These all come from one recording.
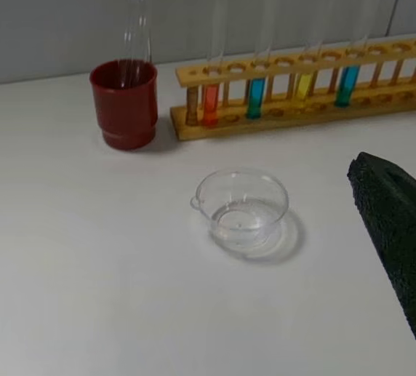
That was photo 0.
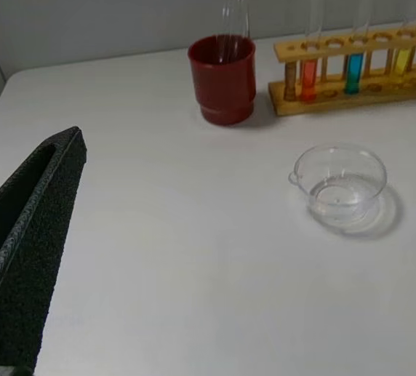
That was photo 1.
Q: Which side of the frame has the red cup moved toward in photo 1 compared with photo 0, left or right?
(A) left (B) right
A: (B)
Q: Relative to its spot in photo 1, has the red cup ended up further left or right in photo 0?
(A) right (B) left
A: (B)
